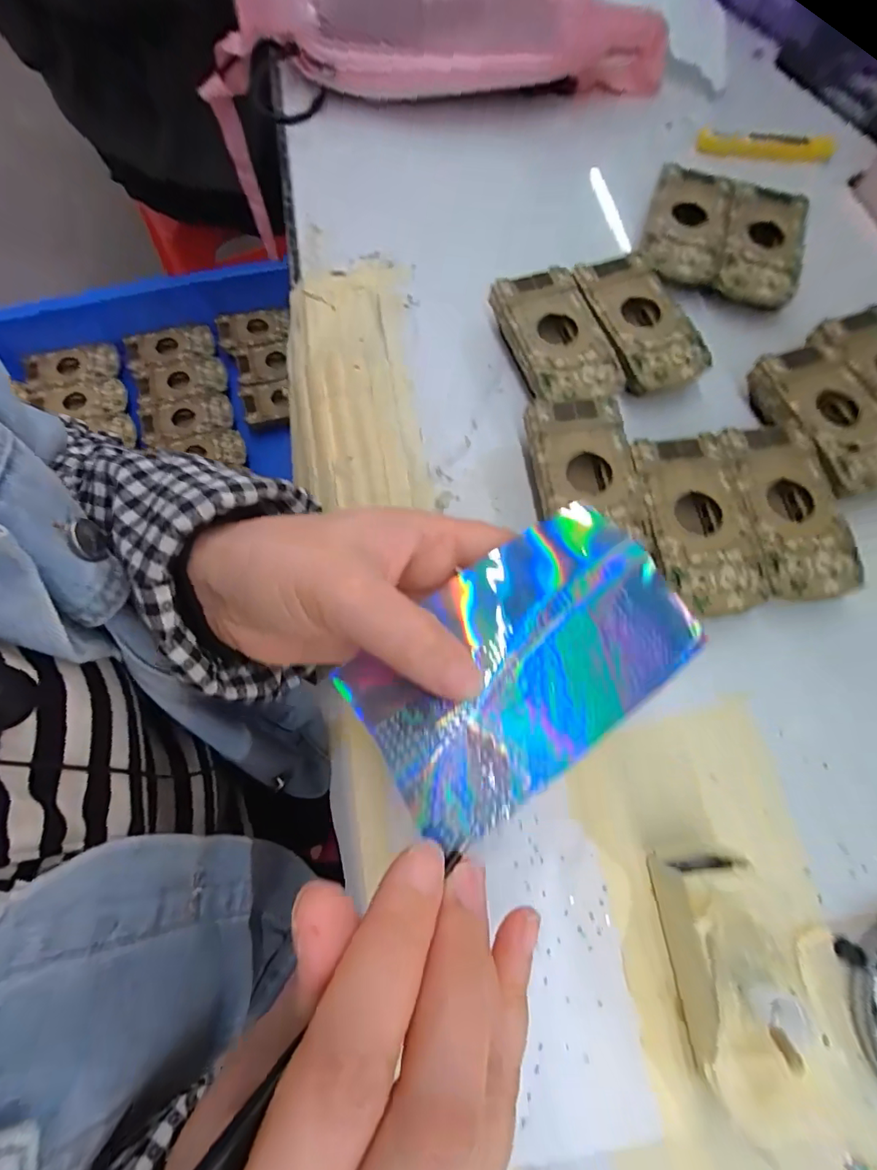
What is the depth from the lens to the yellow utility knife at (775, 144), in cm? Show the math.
Edges: (695, 143), (834, 151)
True size across the line of sight ≈ 10.9 cm
Apparent size = sqrt((834 - 695)^2 + (151 - 143)^2) = 139 px
Focal length ≈ 480 px
Distance from the camera = focal length * true size / apparent size = 480 * 10.9 / 139 = 37.6 cm
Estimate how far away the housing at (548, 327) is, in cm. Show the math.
Edges: (524, 276), (586, 400)
True size across the line of sight ≈ 8.2 cm
Apparent size = sqrt((586 - 524)^2 + (400 - 276)^2) = 139 px
Distance from the camera = focal length * true size / apparent size = 480 * 8.2 / 139 = 28.3 cm
